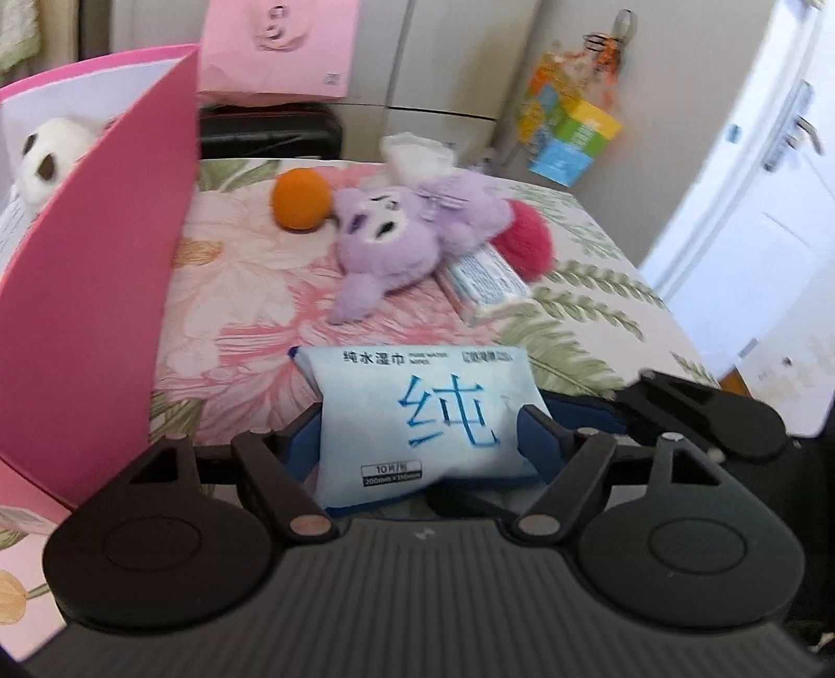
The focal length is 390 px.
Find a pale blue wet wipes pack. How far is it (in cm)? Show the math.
Position in the image: (418, 412)
Opposite edges: (414, 345), (434, 482)
Span in pixels = √((434 - 414)² + (482 - 345)²) = 138 px
Actual span ≈ 5.8 cm
Depth = focal length × actual span / span in pixels = 390 × 5.8 / 138 = 16.4 cm
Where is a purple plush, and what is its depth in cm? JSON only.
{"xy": [402, 235], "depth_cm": 20.4}
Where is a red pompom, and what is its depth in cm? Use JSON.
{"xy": [530, 241], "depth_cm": 24.8}
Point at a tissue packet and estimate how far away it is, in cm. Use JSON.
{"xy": [486, 285], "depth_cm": 22.1}
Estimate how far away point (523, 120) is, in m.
0.79
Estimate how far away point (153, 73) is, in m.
0.19
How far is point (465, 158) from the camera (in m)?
1.09
